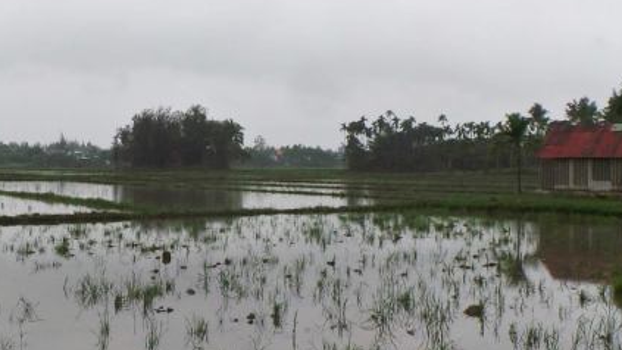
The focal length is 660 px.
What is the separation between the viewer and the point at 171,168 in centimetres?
6221

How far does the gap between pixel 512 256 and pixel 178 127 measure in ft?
178

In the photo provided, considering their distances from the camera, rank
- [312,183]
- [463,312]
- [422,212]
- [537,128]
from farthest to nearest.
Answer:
[537,128]
[312,183]
[422,212]
[463,312]

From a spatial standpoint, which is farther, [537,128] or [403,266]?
[537,128]

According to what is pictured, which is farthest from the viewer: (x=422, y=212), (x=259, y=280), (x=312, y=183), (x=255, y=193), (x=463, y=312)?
(x=312, y=183)

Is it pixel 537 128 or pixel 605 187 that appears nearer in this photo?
pixel 605 187

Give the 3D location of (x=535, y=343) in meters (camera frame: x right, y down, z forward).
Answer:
(2.17, 1.64, 6.87)

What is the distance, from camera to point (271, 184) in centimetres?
3760

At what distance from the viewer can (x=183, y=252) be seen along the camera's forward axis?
1209 centimetres

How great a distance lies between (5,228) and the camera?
14.9 m

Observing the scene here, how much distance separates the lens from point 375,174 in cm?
5534

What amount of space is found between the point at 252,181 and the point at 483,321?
33438mm

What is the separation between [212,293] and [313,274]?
2119 millimetres

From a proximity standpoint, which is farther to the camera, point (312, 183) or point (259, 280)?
point (312, 183)

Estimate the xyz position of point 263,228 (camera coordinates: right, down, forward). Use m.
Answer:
(-1.20, 1.33, 16.49)

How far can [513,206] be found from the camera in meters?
21.8

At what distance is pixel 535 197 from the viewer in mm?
24878

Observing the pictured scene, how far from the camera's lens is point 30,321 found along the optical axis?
684 cm

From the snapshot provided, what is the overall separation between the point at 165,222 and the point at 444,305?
10301mm

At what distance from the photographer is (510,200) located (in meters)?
23.5

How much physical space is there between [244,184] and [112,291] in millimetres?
28903

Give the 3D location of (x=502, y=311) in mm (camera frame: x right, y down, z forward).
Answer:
(2211, 1590, 8192)

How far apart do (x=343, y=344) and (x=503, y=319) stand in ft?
7.15
